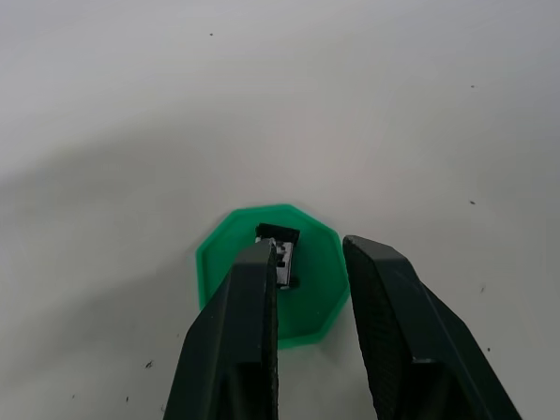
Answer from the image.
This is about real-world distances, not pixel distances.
[request] How far from point (491, 374) is point (401, 333)?
[reply] 1.6 cm
[request] Need the closer of point (228, 253) and point (401, 333) to the camera.
Options: point (228, 253) | point (401, 333)
[reply] point (401, 333)
[request] Is point (201, 343) or point (310, 248) the nearer one?
Options: point (201, 343) | point (310, 248)
[reply] point (201, 343)
